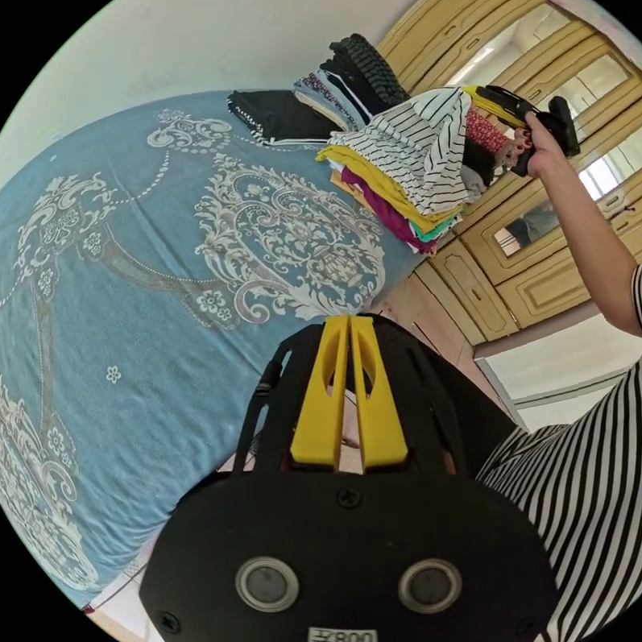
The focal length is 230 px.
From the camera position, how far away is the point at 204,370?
11.80 inches

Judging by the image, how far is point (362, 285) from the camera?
0.460m

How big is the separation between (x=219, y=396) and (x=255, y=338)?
0.334ft

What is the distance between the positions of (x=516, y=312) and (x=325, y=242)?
1444mm

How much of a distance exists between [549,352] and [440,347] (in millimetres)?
793

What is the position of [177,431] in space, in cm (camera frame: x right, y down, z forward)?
(-19.8, 14.5, 25.2)

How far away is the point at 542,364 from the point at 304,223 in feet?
5.706

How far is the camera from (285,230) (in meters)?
0.443

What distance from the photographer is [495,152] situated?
50.3cm

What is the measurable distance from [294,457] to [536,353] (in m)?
1.755

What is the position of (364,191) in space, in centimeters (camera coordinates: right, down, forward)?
(11.0, -35.4, 55.1)

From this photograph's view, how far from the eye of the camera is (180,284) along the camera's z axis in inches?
12.99

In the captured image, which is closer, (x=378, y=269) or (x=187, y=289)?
(x=187, y=289)

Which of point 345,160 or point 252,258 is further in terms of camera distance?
point 345,160

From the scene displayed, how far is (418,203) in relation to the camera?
18.23 inches

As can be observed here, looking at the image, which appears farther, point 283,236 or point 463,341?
point 463,341

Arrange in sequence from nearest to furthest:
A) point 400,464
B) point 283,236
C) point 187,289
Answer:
point 400,464
point 187,289
point 283,236

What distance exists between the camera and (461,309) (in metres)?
1.445

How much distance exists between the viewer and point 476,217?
3.327 ft

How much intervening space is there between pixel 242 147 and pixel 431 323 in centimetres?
144.7

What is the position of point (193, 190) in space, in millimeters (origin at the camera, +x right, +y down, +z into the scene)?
(-274, -271, 394)

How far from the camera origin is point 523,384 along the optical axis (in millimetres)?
1259

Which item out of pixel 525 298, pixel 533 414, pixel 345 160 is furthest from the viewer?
pixel 533 414
